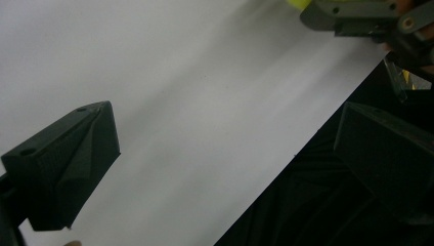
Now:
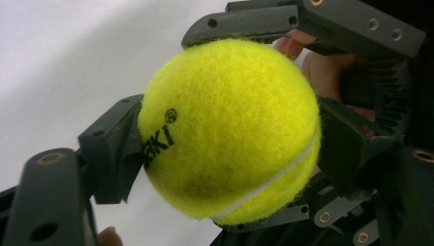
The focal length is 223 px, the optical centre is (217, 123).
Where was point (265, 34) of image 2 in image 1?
moved
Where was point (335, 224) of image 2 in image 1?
on the gripper
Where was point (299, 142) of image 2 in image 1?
moved
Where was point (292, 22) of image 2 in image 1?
moved
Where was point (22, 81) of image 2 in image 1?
[99, 45]
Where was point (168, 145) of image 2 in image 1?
moved
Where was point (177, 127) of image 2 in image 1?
moved
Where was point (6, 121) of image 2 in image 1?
[86, 78]
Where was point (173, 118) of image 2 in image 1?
moved
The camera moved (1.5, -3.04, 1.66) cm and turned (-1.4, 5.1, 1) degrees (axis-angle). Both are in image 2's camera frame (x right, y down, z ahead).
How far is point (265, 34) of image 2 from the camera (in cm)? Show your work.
Same point in image 1: it moved, so can't triangulate
Estimated depth ≈ 7.8 cm
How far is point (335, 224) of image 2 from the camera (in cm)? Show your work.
Same point in image 1: it moves with the camera, so can't triangulate
Estimated depth ≈ 10.5 cm
